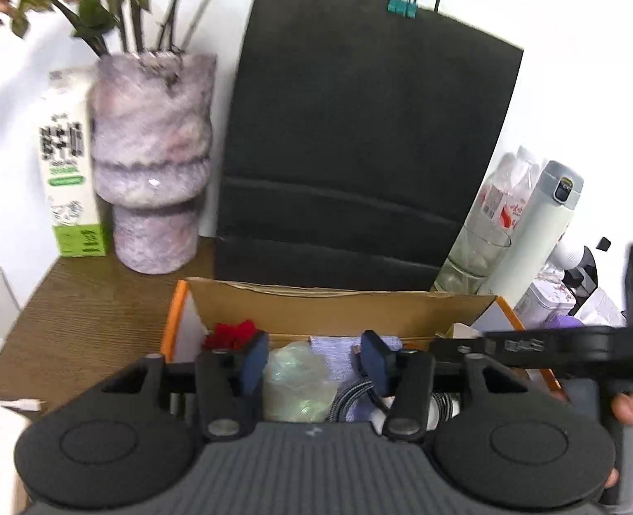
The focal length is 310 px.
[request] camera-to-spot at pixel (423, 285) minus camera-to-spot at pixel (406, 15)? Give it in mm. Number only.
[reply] 151
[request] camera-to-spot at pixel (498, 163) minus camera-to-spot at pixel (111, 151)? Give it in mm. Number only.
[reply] 163
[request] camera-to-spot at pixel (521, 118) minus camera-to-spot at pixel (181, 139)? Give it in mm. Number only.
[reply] 98
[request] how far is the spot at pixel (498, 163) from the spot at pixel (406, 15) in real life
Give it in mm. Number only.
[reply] 275
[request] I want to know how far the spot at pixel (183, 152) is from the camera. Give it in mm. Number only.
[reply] 245
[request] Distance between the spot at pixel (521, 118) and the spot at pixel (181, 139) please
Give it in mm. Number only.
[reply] 431
